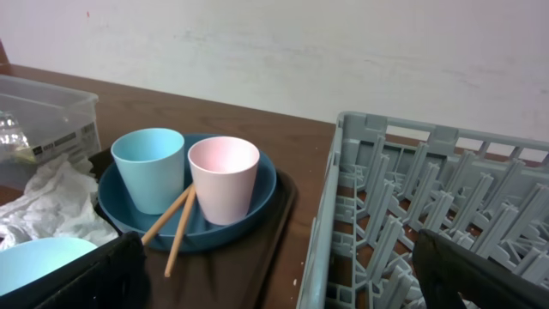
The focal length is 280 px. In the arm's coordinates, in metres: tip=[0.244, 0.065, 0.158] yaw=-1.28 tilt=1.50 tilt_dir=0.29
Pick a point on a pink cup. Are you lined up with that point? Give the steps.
Pink cup: at (224, 155)
Spot straight below the gripper: below the picture
Offset right in the picture ≈ -0.053 m
Offset up in the picture ≈ 0.219 m
Picture right, in the arm's axes = (cos(yaw), sin(yaw)) = (cos(-1.28), sin(-1.28)) = (0.287, -0.958)
Picture up, in the arm's axes = (-sin(yaw), cos(yaw)) = (0.958, 0.287)
Move = offset right · picture right + offset up · picture up = -0.053 · (0.287, -0.958) + 0.219 · (0.958, 0.287) = (0.195, 0.114) m
Target = tip + move = (0.244, 0.065) + (0.195, 0.114) = (0.439, 0.179) m
Length of the move = √(0.195² + 0.114²) = 0.226 m
Lined up (within 0.02 m)? 0.226 ≥ 0.02, so no
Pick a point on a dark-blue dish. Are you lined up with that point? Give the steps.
Dark-blue dish: at (207, 235)
Spot straight below the gripper: below the picture
Offset right in the picture ≈ -0.057 m
Offset up in the picture ≈ 0.129 m
Picture right, in the arm's axes = (cos(yaw), sin(yaw)) = (cos(-1.28), sin(-1.28)) = (0.287, -0.958)
Picture up, in the arm's axes = (-sin(yaw), cos(yaw)) = (0.958, 0.287)
Move = offset right · picture right + offset up · picture up = -0.057 · (0.287, -0.958) + 0.129 · (0.958, 0.287) = (0.107, 0.092) m
Target = tip + move = (0.244, 0.065) + (0.107, 0.092) = (0.351, 0.157) m
Length of the move = √(0.107² + 0.092²) = 0.141 m
Lined up (within 0.02 m)? 0.141 ≥ 0.02, so no
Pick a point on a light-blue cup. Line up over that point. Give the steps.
Light-blue cup: at (147, 151)
Spot straight below the gripper: below the picture
Offset right in the picture ≈ -0.147 m
Offset up in the picture ≈ 0.225 m
Picture right, in the arm's axes = (cos(yaw), sin(yaw)) = (cos(-1.28), sin(-1.28)) = (0.287, -0.958)
Picture up, in the arm's axes = (-sin(yaw), cos(yaw)) = (0.958, 0.287)
Move = offset right · picture right + offset up · picture up = -0.147 · (0.287, -0.958) + 0.225 · (0.958, 0.287) = (0.173, 0.205) m
Target = tip + move = (0.244, 0.065) + (0.173, 0.205) = (0.417, 0.270) m
Length of the move = √(0.173² + 0.205²) = 0.268 m
Lined up before moving (within 0.02 m)? 0.268 ≥ 0.02, so no
